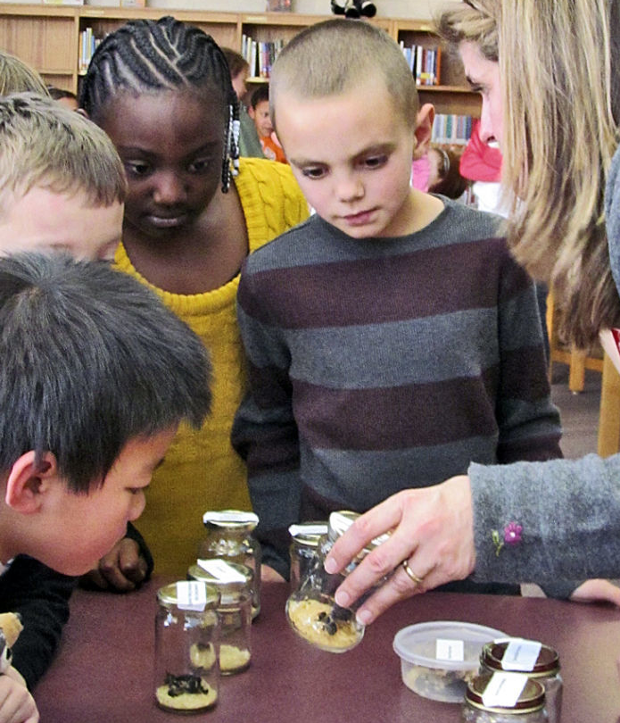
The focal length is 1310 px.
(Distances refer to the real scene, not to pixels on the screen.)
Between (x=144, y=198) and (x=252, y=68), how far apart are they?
244 inches

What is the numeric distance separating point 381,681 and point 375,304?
0.66m

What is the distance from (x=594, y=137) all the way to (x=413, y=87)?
0.70 m

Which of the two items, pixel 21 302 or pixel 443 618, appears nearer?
pixel 21 302

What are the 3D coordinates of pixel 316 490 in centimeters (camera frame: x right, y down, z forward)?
(1, 18, 183)

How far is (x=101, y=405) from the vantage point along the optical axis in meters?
1.07

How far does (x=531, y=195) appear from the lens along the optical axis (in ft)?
3.91

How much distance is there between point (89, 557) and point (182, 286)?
0.83 meters

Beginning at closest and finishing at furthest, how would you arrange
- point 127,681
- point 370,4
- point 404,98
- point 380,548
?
point 380,548, point 127,681, point 404,98, point 370,4

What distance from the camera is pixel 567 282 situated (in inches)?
47.1

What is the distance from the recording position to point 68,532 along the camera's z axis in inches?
42.5

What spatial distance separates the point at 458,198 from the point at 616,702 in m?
4.97

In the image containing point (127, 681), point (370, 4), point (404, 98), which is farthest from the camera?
point (370, 4)

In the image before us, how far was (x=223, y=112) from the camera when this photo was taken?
186cm

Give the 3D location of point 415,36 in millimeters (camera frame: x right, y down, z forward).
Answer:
(634, -1961, 7818)

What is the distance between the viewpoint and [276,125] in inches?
70.0

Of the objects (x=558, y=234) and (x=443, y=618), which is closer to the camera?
(x=558, y=234)

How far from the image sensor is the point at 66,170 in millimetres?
1517

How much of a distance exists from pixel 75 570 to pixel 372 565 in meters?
0.25

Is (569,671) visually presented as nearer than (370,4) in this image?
Yes

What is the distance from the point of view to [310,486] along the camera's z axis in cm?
184

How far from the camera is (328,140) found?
1698mm

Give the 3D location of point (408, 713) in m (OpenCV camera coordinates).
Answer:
(0.09, 0.32, 1.20)
